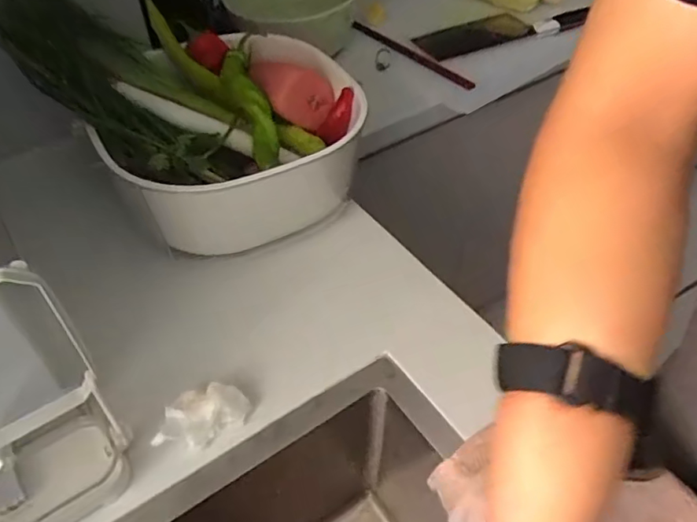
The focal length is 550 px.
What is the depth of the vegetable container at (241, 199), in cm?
53.8
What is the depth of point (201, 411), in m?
0.399
